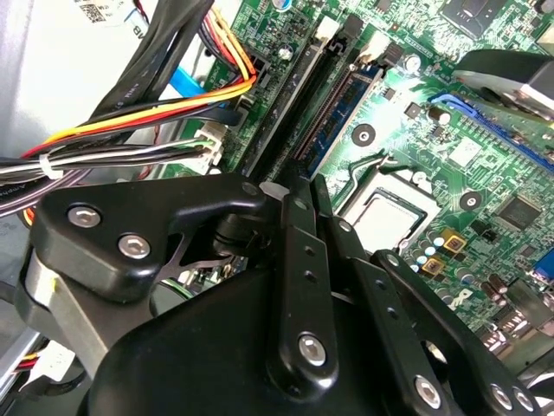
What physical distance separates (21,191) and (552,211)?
263 mm

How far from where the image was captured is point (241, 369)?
6.4cm

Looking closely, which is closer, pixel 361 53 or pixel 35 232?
pixel 35 232

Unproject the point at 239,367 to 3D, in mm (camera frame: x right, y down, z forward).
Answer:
(-7, 30, 64)

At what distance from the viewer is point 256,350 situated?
6.9cm

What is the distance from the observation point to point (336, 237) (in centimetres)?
12.7

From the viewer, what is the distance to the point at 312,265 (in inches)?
3.64

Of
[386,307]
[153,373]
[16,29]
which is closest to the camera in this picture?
[153,373]

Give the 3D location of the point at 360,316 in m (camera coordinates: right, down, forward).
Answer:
(0.022, 0.029, 0.089)

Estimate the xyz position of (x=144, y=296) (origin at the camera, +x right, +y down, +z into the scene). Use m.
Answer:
(-0.029, 0.020, 0.075)

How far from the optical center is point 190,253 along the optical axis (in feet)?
0.38

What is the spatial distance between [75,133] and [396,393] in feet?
0.41

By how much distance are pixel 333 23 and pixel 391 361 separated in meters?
0.12

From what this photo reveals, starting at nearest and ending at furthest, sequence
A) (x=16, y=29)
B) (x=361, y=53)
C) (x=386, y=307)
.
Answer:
(x=386, y=307), (x=361, y=53), (x=16, y=29)

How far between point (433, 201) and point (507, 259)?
7.3cm

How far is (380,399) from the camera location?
0.07 meters

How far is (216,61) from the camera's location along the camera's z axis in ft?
0.52

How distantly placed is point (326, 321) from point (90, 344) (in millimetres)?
48

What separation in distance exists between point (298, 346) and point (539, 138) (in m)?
0.12

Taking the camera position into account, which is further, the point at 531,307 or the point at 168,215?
the point at 531,307

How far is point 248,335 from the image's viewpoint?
0.234 feet

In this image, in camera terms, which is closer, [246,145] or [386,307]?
[386,307]

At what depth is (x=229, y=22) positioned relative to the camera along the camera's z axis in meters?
0.15
